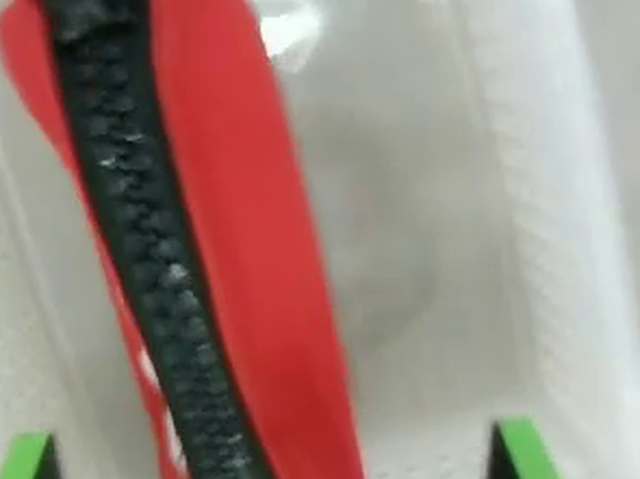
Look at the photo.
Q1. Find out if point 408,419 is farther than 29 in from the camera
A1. No

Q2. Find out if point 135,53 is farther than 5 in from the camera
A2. Yes

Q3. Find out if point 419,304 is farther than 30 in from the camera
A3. No

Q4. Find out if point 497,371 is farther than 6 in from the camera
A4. Yes

